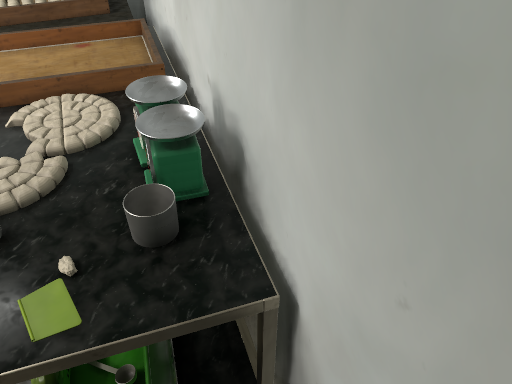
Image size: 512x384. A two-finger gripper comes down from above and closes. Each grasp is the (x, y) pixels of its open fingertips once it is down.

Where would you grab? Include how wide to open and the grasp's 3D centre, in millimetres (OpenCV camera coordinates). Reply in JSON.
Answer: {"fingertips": [[54, 273], [79, 261]], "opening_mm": 51, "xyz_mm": [-386, 154, 876]}

